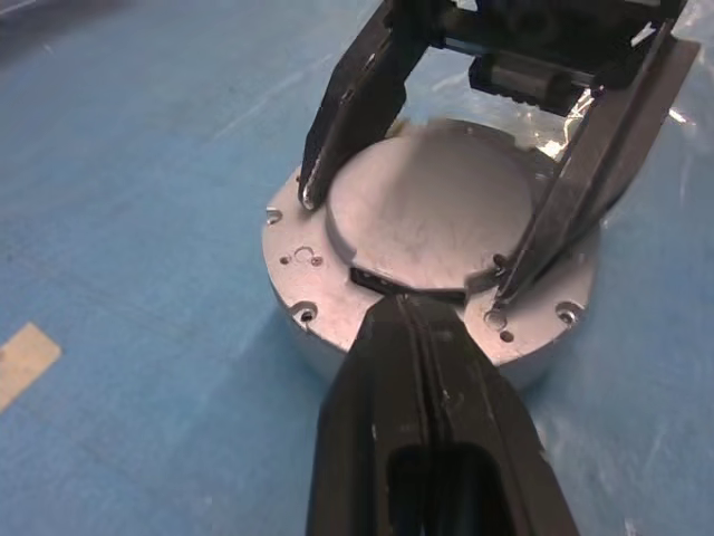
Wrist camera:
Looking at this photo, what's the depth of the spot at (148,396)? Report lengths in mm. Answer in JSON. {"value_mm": 137}
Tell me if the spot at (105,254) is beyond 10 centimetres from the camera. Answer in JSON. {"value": true}
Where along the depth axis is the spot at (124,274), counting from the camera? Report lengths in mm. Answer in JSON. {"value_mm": 174}
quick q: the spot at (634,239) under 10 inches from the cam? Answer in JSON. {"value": true}
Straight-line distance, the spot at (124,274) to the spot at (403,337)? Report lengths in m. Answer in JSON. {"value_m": 0.142}
